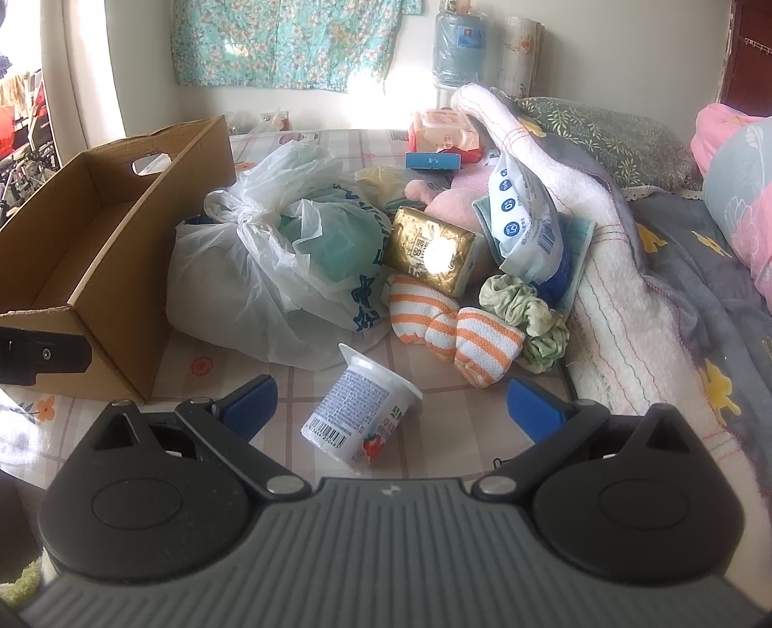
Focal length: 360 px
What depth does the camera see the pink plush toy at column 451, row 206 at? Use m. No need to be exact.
0.32 m
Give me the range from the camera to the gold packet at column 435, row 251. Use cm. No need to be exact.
29 cm
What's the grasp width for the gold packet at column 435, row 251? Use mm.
51 mm
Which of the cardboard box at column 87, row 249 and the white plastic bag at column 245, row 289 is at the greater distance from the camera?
The cardboard box
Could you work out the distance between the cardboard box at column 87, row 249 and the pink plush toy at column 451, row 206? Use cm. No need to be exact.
51 cm
